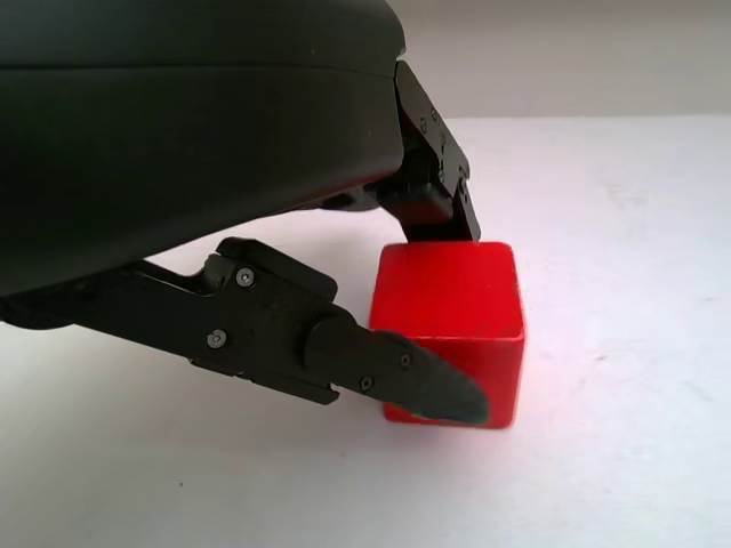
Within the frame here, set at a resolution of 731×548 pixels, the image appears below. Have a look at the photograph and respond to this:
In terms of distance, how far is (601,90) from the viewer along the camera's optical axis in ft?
1.050

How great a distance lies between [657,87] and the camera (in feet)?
1.021

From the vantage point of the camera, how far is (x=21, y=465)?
0.528 ft

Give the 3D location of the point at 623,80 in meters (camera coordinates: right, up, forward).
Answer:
(0.184, 0.134, 0.315)

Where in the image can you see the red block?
(451,332)

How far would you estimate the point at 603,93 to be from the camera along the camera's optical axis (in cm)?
32.0

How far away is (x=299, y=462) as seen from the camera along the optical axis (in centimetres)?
15.1

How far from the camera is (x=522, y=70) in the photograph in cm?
33.0

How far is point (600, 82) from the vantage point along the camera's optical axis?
0.319 m

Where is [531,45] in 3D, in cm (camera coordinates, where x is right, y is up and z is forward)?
(12.2, 16.4, 32.5)

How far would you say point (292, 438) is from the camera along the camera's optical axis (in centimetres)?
15.8
